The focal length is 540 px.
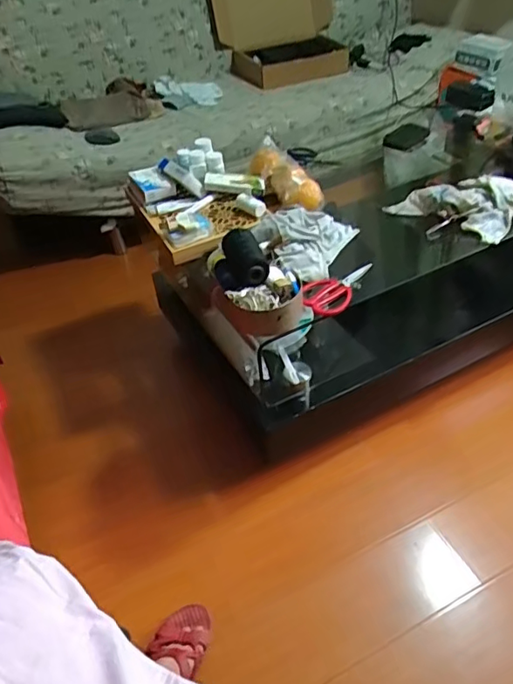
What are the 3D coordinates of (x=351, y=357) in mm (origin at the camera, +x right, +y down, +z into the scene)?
(234, 38, 1336)

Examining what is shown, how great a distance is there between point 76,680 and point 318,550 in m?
0.670

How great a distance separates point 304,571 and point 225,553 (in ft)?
0.516

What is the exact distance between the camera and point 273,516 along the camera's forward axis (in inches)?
43.96

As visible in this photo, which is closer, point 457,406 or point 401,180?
point 457,406

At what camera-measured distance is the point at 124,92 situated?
86.51 inches

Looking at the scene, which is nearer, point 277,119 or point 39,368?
point 39,368

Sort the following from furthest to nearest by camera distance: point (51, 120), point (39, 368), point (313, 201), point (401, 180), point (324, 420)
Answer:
point (401, 180) > point (51, 120) > point (39, 368) > point (324, 420) > point (313, 201)

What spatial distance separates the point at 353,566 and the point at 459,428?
0.463 metres

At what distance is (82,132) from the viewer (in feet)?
5.964

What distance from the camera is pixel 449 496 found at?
114.6cm

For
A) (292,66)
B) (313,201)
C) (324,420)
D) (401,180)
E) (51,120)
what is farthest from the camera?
(292,66)

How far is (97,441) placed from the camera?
132.3 centimetres

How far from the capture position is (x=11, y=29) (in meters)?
1.973

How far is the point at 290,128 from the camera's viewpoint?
2.074 metres

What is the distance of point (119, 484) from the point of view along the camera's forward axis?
48.15 inches

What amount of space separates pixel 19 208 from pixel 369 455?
1280 millimetres

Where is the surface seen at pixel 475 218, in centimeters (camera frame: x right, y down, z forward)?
(45.0, -25.4, 111.1)

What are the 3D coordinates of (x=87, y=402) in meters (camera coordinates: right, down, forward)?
(-0.438, 0.157, 1.401)

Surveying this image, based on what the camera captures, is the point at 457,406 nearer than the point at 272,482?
No

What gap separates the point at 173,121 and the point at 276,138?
0.400m

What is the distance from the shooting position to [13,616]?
0.470 meters

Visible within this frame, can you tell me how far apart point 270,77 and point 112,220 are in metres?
1.101
